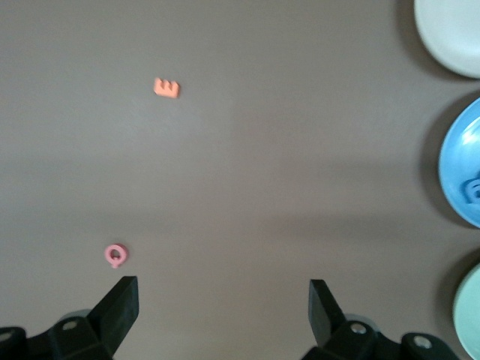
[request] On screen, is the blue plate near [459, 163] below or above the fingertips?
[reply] above
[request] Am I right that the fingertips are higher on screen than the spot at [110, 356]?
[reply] yes
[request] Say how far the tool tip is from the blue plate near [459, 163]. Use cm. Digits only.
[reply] 40.0
